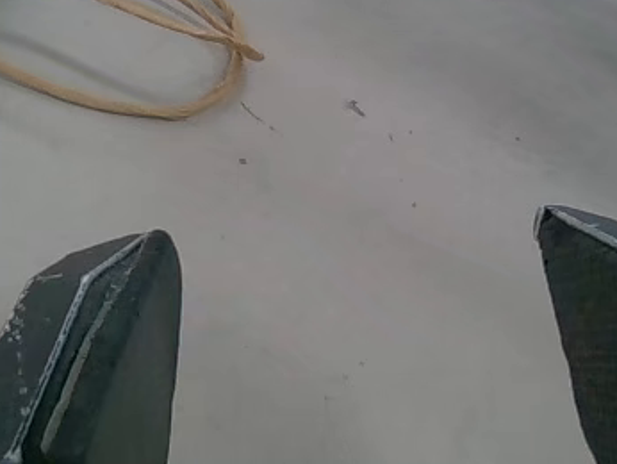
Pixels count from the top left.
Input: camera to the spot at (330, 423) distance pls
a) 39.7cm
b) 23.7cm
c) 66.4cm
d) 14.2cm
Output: d
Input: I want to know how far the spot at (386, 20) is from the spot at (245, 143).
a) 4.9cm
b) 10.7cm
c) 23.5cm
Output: b
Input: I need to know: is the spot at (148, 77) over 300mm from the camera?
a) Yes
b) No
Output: b
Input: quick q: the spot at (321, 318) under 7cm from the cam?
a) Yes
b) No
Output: b
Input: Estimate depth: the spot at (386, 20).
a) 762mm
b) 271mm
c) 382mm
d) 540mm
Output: b
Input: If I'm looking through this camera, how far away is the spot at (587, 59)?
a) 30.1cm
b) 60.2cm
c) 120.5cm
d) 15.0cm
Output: a
